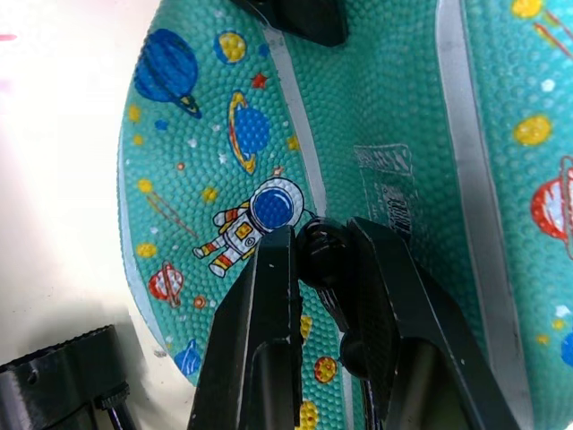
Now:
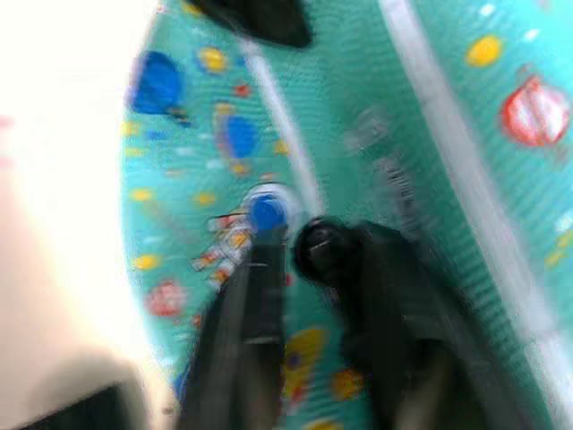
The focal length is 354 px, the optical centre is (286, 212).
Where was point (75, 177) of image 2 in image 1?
[62, 111]
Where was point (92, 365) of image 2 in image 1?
[79, 317]
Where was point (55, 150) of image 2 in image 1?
[37, 75]
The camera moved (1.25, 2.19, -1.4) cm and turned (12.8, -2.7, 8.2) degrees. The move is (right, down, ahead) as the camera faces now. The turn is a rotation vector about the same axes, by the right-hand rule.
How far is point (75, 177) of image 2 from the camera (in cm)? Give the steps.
Same point in image 1: (62, 111)
Lens distortion: small
Without the rotation = (62, 111) rotated by (-12.8, 2.7, -8.2) degrees = (84, 224)
Disparity in y = 224 - 177 = 47 px
Pixels from centre = 224 - 212 = 12 px
Depth = (focal length * move down - pixels from centre * move ahead) / disparity = (354 * 2.19 - 12 * (-1.4)) / 47 = (775.26 - (-16.8)) / 47 = 792.06 / 47 = 16.9 cm
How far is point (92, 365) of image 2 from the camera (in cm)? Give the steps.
Same point in image 1: (79, 317)
Lens distortion: small
Without the rotation = (79, 317) rotated by (-12.8, 2.7, -8.2) degrees = (104, 437)
Disparity in y = 437 - 365 = 72 px
Pixels from centre = 437 - 212 = 225 px
Depth = (focal length * move down - pixels from centre * move ahead) / disparity = (354 * 2.19 - 225 * (-1.4)) / 72 = (775.26 - (-315)) / 72 = 1090.26 / 72 = 15.1 cm
